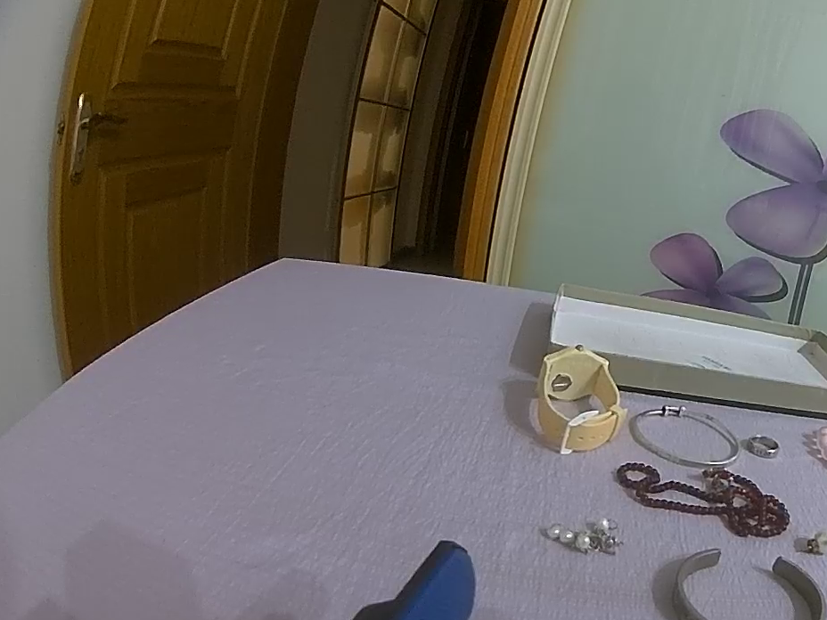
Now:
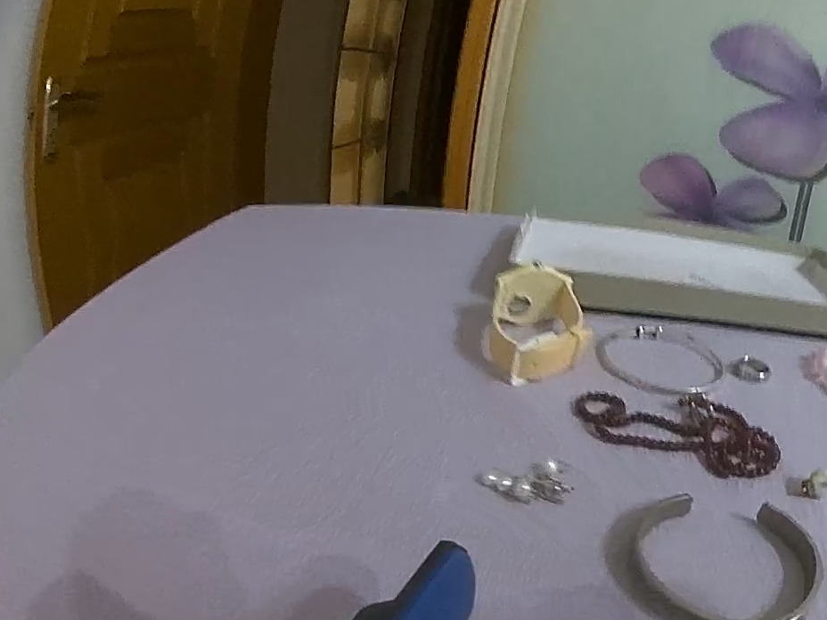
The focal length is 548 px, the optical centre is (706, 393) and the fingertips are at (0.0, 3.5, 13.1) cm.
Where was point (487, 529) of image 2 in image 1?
[554, 573]
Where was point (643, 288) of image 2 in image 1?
[666, 369]
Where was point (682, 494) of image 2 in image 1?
[711, 549]
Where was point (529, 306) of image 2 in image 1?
[570, 385]
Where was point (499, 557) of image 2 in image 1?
[565, 595]
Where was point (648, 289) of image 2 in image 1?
[670, 370]
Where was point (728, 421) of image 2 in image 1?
[745, 490]
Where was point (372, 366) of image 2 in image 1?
[432, 431]
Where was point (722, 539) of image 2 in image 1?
[744, 585]
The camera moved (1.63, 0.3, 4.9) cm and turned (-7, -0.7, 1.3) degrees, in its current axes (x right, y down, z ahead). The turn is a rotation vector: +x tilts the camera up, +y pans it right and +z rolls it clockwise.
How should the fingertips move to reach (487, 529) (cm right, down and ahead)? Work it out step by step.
In image 1: (554, 573)
Lens distortion: too large to triangulate
Depth by eye ≈ 17.7 cm
Right of the camera ≈ -7.7 cm
Down from the camera ≈ 4.8 cm
From the fingertips = (right, down, depth) − fingertips = (-7.7, 4.8, 17.7) − (0.0, 3.5, 13.1) = (-7.7, 1.3, 4.6) cm
Would the fingertips close on that exact spot? no
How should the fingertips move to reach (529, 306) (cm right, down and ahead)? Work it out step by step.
In image 1: (570, 385)
Lens distortion: too large to triangulate
Depth by eye ≈ 31.3 cm
Right of the camera ≈ -10.5 cm
Down from the camera ≈ -5.2 cm
From the fingertips = (right, down, depth) − fingertips = (-10.5, -5.2, 31.3) − (0.0, 3.5, 13.1) = (-10.5, -8.7, 18.2) cm
Would the fingertips close on that exact spot? no
